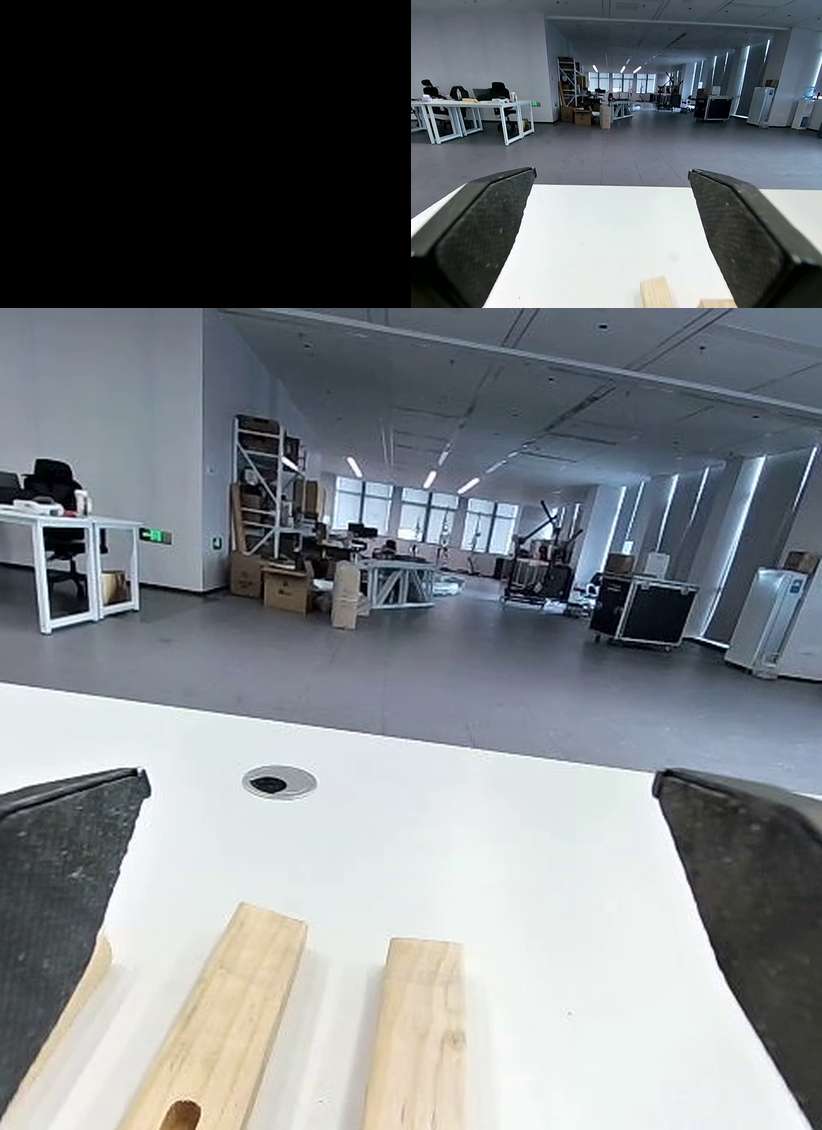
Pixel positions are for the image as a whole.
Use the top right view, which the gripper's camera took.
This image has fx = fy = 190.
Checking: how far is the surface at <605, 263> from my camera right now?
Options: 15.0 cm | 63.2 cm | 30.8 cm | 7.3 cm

30.8 cm

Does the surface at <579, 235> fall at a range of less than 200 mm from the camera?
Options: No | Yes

No

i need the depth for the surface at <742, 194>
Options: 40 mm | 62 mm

62 mm

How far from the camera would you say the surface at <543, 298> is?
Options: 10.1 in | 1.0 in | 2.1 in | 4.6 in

10.1 in

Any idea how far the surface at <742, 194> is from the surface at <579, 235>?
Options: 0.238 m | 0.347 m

0.347 m

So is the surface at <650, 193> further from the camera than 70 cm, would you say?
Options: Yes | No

No

